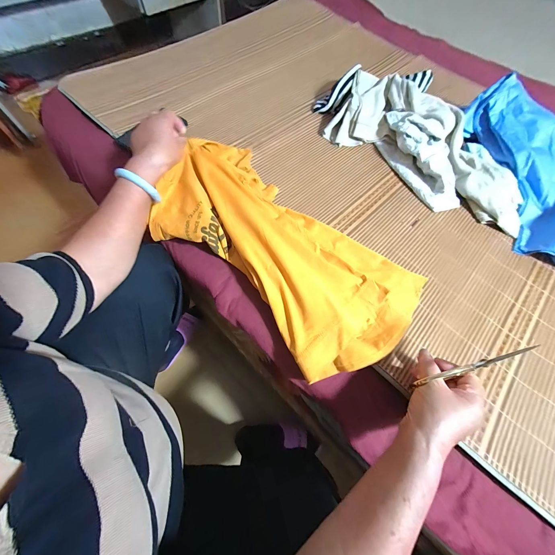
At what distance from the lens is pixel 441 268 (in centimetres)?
46.5

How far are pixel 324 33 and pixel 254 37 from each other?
0.786 ft

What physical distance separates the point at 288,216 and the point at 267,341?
245mm

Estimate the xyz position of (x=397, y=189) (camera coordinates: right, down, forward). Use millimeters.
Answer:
(277, -204, 543)

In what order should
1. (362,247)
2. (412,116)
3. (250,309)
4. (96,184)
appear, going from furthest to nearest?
1. (96,184)
2. (412,116)
3. (362,247)
4. (250,309)

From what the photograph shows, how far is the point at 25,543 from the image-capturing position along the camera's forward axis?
14.9cm

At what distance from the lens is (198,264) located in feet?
1.422

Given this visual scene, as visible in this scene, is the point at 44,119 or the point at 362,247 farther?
the point at 44,119

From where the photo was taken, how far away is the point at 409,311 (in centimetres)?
40.2

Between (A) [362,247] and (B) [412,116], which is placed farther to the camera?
(B) [412,116]

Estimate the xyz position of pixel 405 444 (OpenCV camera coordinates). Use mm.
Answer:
(141, 183, 258)

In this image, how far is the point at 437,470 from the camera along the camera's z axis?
23.8 centimetres

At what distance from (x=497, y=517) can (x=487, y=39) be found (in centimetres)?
197.1

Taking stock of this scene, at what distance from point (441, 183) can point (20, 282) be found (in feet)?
2.353

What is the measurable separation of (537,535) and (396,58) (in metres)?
1.152

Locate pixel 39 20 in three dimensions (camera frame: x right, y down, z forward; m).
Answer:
(-1.227, -1.327, 1.215)

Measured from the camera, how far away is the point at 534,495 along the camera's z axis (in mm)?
298

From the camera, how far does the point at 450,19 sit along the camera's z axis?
1.200m

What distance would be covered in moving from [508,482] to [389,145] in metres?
0.654

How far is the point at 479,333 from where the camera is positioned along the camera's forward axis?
1.348 feet

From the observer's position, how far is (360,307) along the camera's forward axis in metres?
0.394

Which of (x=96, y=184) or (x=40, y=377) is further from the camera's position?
(x=96, y=184)

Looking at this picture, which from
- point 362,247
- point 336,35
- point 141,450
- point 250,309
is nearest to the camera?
point 141,450
